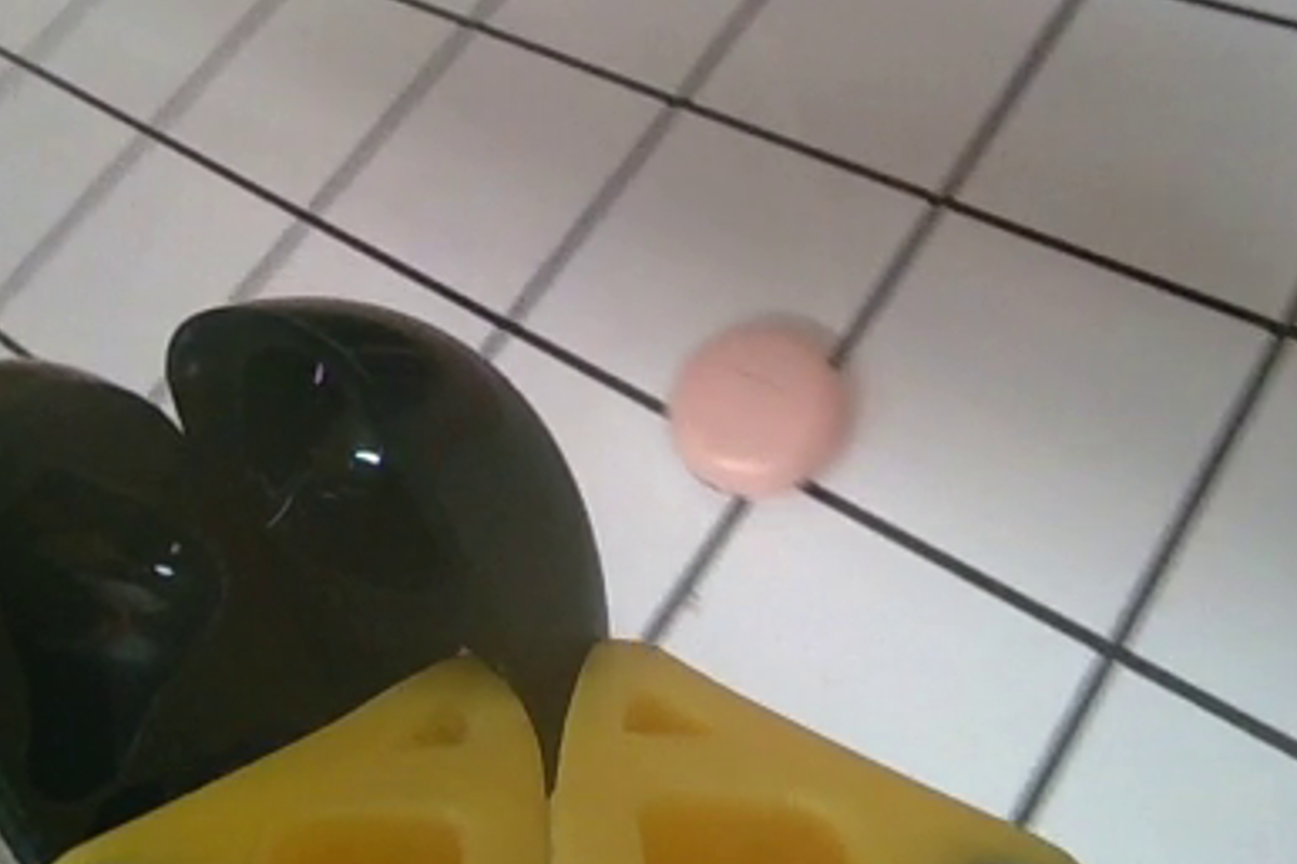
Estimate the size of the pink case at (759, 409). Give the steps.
Physical size ≈ 5.2 cm
Endpoints: (678, 447), (846, 369)
Apparent size = √((846 − 678)² + (447 − 369)²) = 185 px
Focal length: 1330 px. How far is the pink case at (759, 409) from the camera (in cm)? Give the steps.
Depth = focal length × physical size ÷ apparent size = 1330 × 5.2 ÷ 185 = 37.4 cm
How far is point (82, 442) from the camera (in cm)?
8.1
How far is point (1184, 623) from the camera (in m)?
0.318
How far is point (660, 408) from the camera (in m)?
0.397
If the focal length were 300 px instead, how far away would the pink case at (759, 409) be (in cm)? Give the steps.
Depth = focal length × physical size ÷ apparent size = 300 × 5.2 ÷ 185 = 8.4 cm
